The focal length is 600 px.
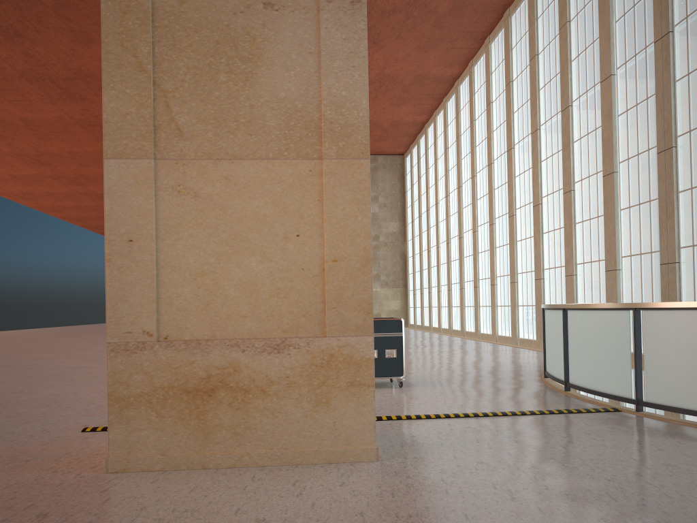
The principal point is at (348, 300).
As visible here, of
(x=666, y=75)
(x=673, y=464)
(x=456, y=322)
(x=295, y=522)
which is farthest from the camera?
(x=456, y=322)

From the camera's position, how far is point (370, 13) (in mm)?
31947

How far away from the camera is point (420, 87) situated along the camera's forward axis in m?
42.8

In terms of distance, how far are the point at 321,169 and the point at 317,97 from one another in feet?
2.80

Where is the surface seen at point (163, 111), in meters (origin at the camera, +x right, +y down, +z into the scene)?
(-2.11, -2.16, 6.87)

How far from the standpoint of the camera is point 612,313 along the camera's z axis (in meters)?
10.3

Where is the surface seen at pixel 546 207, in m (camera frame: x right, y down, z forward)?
(9.12, -4.30, 27.67)

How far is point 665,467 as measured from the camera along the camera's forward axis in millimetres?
6467

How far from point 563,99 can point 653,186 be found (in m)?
7.62

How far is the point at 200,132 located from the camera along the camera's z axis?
6908 millimetres

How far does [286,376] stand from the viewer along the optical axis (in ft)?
22.7

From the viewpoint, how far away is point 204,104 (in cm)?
691

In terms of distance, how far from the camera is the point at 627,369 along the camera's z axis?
32.5 feet

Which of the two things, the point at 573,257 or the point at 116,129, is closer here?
the point at 116,129

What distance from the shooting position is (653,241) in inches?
770

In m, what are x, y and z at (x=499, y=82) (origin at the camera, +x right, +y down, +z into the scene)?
(8.43, -12.18, 33.53)

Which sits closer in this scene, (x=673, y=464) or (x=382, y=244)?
(x=673, y=464)

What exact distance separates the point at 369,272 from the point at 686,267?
14.7m

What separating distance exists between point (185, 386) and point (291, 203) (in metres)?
2.41

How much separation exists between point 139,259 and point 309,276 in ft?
6.32

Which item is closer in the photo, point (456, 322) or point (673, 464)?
point (673, 464)

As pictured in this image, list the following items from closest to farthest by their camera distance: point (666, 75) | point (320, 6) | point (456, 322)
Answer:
point (320, 6), point (666, 75), point (456, 322)

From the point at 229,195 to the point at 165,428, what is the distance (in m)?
2.75
